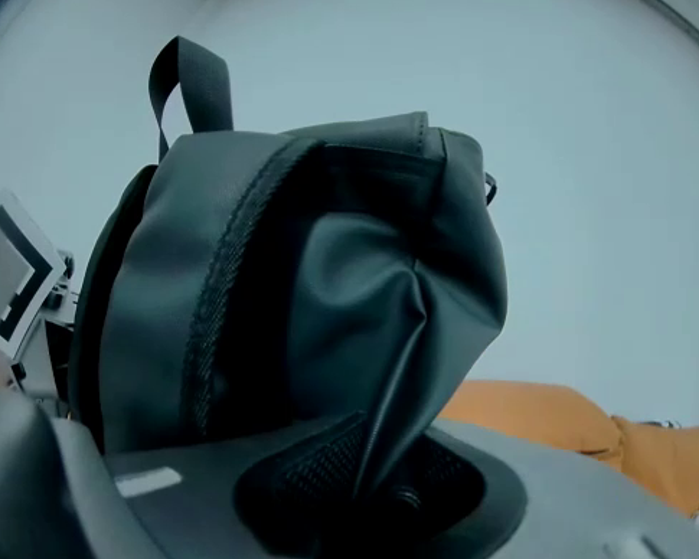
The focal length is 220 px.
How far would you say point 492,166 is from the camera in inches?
15.04

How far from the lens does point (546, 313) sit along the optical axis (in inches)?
13.02

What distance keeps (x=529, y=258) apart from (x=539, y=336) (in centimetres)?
16.6

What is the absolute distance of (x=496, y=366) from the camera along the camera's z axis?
359 mm

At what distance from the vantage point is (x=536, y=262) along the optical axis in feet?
1.126

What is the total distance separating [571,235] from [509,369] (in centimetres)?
32.2

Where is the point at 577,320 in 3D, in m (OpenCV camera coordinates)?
(0.477, 0.073, 0.303)

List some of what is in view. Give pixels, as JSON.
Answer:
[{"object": "backpack", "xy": [306, 275]}]

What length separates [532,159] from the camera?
0.352 meters

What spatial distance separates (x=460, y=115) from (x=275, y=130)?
473 mm

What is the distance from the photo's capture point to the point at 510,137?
0.378 meters

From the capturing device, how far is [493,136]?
0.393m

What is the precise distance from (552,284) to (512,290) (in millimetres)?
95

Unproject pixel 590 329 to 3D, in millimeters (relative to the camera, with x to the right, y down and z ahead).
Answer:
(514, 91, 289)

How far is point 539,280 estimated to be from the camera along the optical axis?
34.0cm
